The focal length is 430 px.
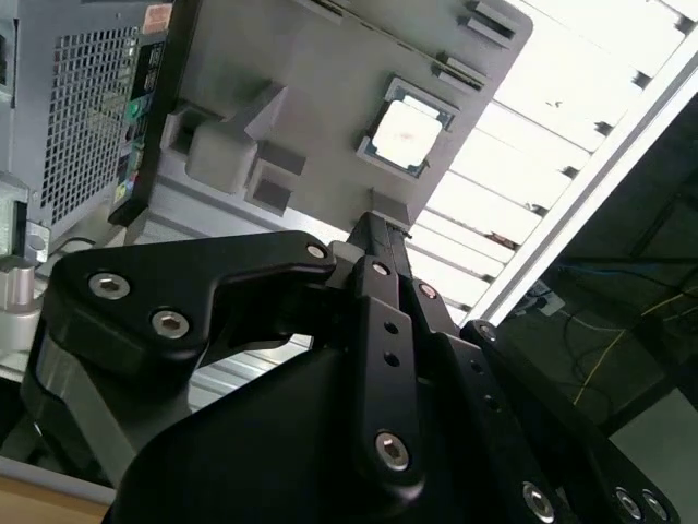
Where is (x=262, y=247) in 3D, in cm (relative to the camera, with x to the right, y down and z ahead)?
(-2.0, -0.3, 10.2)

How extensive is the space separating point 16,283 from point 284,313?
0.205 metres

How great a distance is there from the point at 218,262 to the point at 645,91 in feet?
1.193

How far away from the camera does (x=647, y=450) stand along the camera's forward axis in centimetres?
158.7

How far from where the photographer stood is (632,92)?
32.2 centimetres

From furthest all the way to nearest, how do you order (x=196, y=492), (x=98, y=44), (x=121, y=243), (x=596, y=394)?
(x=596, y=394) > (x=121, y=243) > (x=98, y=44) > (x=196, y=492)

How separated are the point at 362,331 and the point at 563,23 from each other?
1.039 feet

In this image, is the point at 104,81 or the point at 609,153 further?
the point at 609,153

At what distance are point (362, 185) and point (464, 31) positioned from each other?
134 mm

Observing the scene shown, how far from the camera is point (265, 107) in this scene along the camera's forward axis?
271 millimetres

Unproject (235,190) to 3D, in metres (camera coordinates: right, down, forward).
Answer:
(-0.058, -0.036, 0.222)

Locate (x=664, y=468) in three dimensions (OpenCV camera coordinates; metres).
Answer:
(1.127, 0.742, 1.516)

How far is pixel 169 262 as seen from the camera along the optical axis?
0.273 feet

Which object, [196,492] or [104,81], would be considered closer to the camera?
[196,492]

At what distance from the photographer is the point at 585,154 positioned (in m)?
0.348

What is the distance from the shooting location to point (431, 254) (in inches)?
15.87

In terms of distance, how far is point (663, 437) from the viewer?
60.80 inches

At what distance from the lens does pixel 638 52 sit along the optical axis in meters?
0.309

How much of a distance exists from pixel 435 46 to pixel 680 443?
1801mm

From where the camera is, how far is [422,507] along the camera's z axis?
63 mm

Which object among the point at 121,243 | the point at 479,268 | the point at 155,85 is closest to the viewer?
the point at 155,85

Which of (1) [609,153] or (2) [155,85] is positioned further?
(1) [609,153]

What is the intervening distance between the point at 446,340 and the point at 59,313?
7.6 cm
